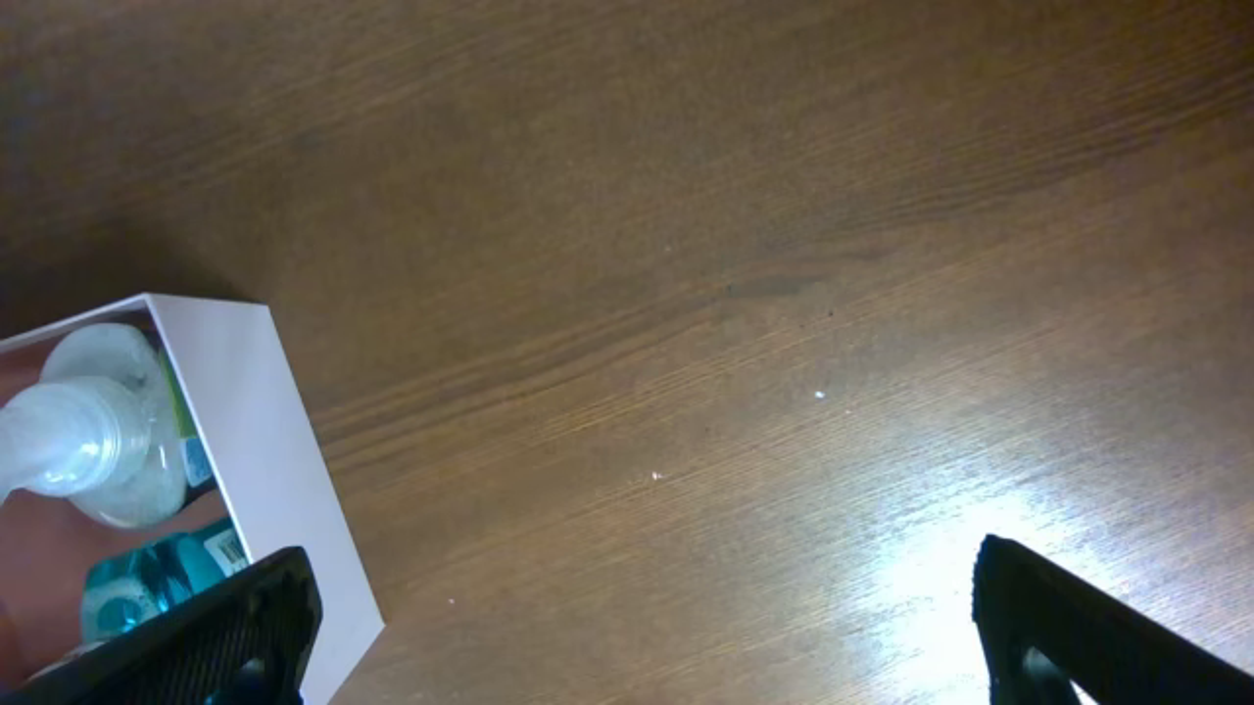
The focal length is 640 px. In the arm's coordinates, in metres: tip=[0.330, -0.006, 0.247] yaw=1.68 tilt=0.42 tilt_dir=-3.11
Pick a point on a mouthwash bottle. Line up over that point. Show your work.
Mouthwash bottle: at (149, 578)
Spot straight below the gripper: (605, 410)
Offset right in the image ≈ -0.171 m
Offset up in the image ≈ -0.053 m
Image right, in the arm's axes = (cos(yaw), sin(yaw)) = (cos(1.68), sin(1.68)) = (-0.109, 0.994)
Image up, in the arm's axes = (-sin(yaw), cos(yaw)) = (-0.994, -0.109)
Move = offset right × image right + offset up × image up = -0.171 × (-0.109, 0.994) + (-0.053) × (-0.994, -0.109) = (0.071, -0.164) m
New position = tip + move = (0.330, -0.006) + (0.071, -0.164) = (0.401, -0.170) m
Length of the move = √(0.071² + (-0.164)²) = 0.179 m
Lined up to begin with (within 0.02 m)? 0.179 ≥ 0.02, so no
